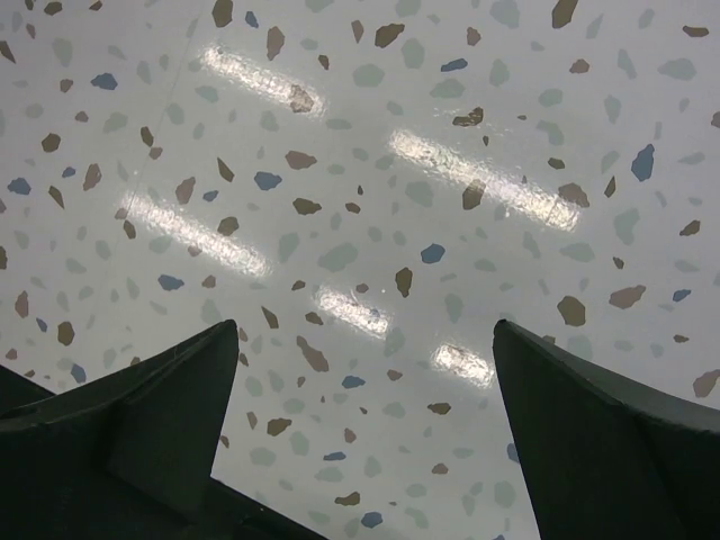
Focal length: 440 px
Q1. Checking: how far is the spot at pixel (180, 176) from the spot at pixel (649, 511)?
a: 10 cm
b: 57 cm
c: 31 cm
d: 17 cm
A1. c

Q2. Checking: how far is the spot at pixel (532, 39) from the spot at pixel (29, 151)?
a: 35 cm
b: 23 cm
c: 15 cm
d: 10 cm
A2. a

Q3. Checking: how far is the spot at pixel (264, 302) from the spot at pixel (305, 354)?
a: 2 cm
b: 5 cm
A3. b

Q4. Which is farther out, the spot at pixel (649, 511) or the spot at pixel (180, 176)?
a: the spot at pixel (180, 176)
b: the spot at pixel (649, 511)
A4. a

Q5. Nearer to camera: the spot at pixel (532, 39), or the spot at pixel (29, 151)?
a: the spot at pixel (29, 151)
b: the spot at pixel (532, 39)
A5. b

Q6. Give the depth of the spot at pixel (305, 354) relative to the camera.
a: 31 cm
b: 14 cm
A6. a

Q7. What is the distance between the camera and the spot at pixel (659, 455)?
a: 13 cm
b: 25 cm
c: 6 cm
A7. c

Q8. Please report the distance between the lens and the spot at pixel (264, 302).
a: 60 cm
b: 31 cm
A8. b

